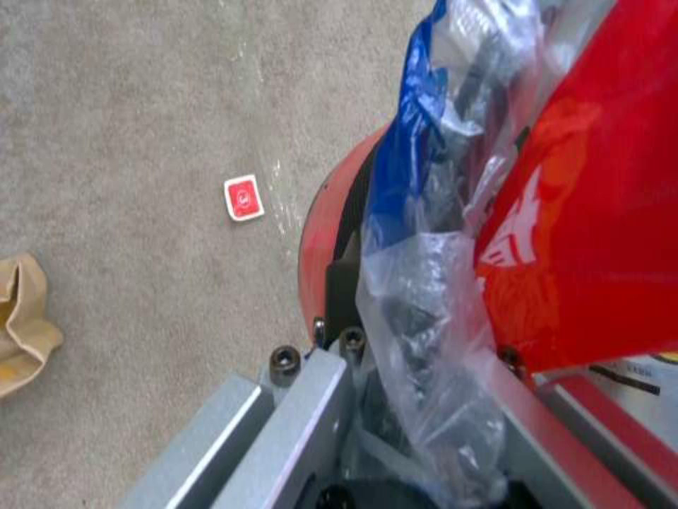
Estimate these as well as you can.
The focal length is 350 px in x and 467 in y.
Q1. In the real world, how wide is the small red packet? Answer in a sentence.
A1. Measured across, the small red packet comes to 5.0 centimetres.

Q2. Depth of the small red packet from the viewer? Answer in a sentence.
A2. Relative to the camera, the small red packet sits at a depth of 50.2 centimetres.

